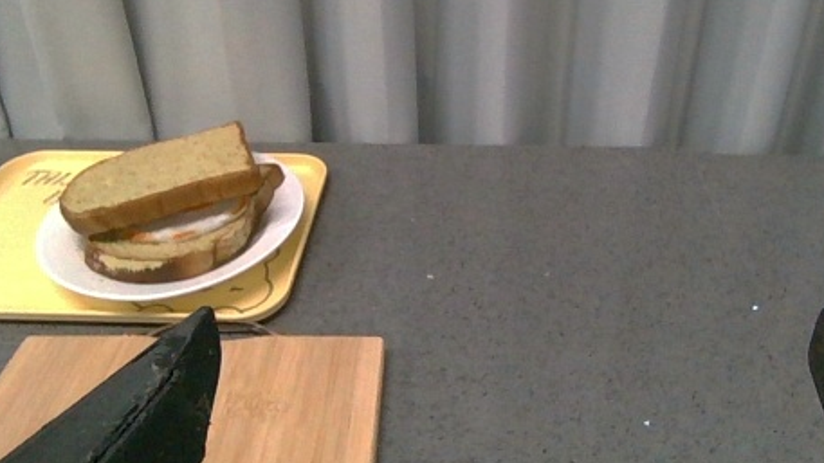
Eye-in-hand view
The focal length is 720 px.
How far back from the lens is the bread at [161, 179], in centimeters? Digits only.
52
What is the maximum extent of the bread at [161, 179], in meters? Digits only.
0.14
